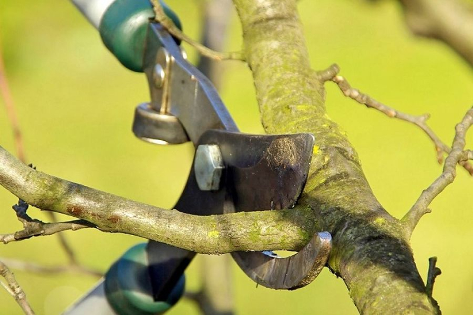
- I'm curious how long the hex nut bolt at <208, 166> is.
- approx. 0.020 meters
